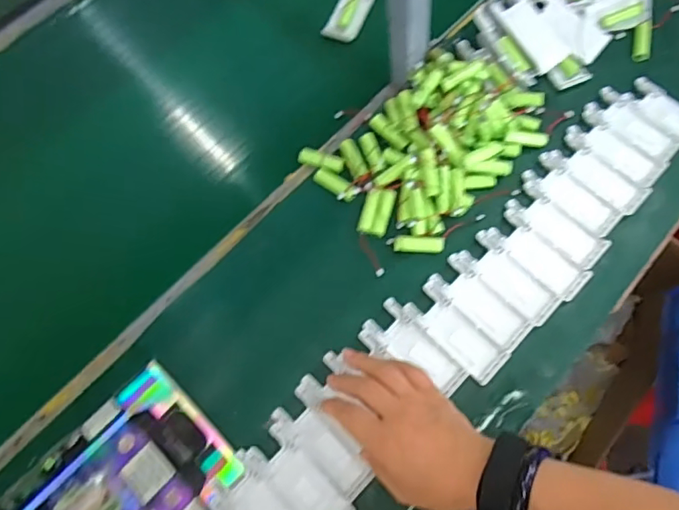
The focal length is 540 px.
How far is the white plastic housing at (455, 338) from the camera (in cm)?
52.1
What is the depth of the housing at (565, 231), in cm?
56.6
